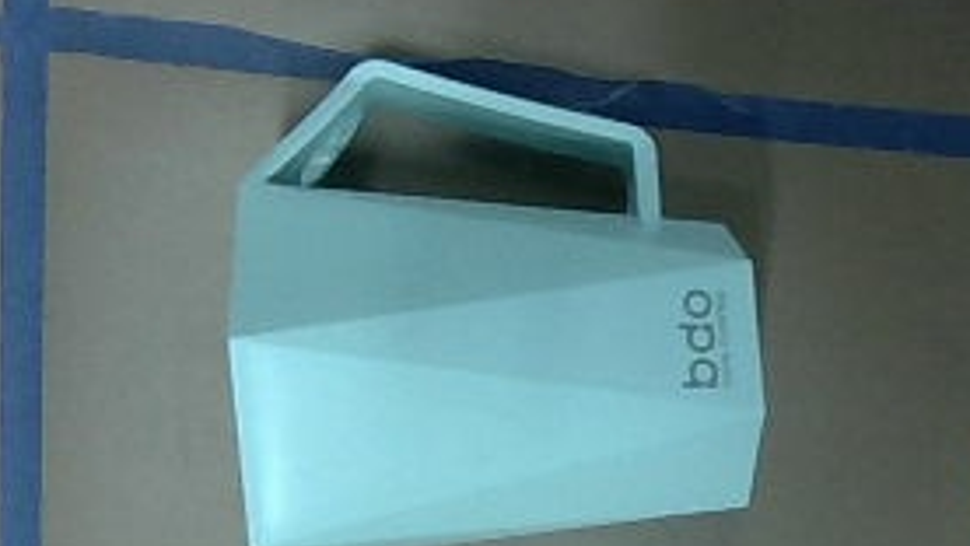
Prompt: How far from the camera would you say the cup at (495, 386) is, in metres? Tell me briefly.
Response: Along the camera's viewing axis, the cup at (495, 386) is 0.320 m out.

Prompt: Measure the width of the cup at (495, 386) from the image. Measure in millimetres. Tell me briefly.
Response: The cup at (495, 386) measures 106 mm across.

